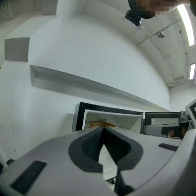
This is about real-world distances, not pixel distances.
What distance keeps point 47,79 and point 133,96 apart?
1089 mm

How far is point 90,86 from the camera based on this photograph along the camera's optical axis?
690 millimetres

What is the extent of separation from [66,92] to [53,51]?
1.369 ft

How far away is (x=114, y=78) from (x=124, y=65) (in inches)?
13.93

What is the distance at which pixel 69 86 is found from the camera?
59.8 cm

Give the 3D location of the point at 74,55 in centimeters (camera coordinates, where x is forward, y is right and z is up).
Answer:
(49.6, -22.8, 39.9)

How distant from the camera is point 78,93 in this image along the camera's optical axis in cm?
62.8

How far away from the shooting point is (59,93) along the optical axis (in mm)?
552

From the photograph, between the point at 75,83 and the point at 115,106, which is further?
the point at 115,106

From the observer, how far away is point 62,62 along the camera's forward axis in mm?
449

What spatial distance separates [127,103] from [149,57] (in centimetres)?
202.0

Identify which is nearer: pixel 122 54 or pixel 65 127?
pixel 65 127

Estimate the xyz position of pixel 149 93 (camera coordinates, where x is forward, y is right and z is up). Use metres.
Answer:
(1.007, 1.044, 0.096)

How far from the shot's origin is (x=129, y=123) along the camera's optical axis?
0.419 metres

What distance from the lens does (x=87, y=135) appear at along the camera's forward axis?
0.073 m

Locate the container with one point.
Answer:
[102, 123]

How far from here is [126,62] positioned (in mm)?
806

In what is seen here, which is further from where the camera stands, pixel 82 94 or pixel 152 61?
pixel 152 61
